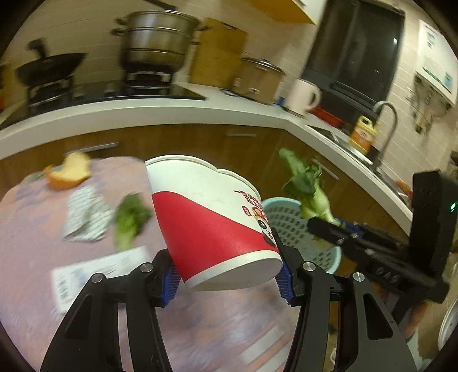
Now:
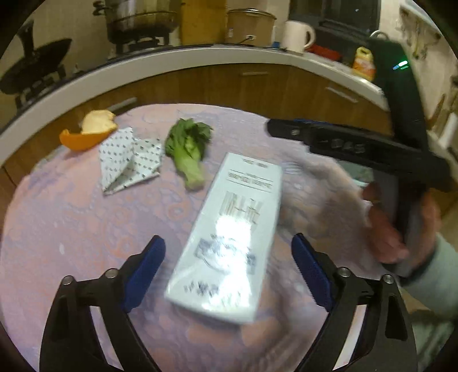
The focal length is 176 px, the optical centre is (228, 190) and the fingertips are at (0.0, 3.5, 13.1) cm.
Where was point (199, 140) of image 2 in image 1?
[138, 219]
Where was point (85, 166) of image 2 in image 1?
[57, 204]
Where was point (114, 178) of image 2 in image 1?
[72, 230]
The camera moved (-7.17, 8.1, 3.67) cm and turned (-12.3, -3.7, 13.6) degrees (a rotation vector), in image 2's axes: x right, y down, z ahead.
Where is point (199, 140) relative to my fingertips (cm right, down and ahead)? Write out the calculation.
In image 1: (138, 219)
Lens distortion: too large to triangulate
Estimated depth ≈ 20.6 cm
Right of the camera ≈ -3.5 cm
Down from the camera ≈ -6.0 cm
Offset = (right, down, depth) - fingertips = (-3.5, -6.0, 20.6) - (0.0, 3.5, 13.1) = (-3.5, -9.5, 7.5) cm
If I closed now, would that point be between the fingertips? no
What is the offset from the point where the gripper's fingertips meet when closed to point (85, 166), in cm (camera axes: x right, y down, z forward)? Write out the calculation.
In image 1: (57, 204)
Lens distortion: too large to triangulate
Estimated depth ≈ 18.4 cm
Right of the camera ≈ -20.1 cm
Down from the camera ≈ -3.4 cm
Offset = (right, down, depth) - fingertips = (-20.1, -3.4, 18.4) - (0.0, 3.5, 13.1) = (-20.1, -6.9, 5.3) cm
If I closed now, would that point be between the fingertips? no
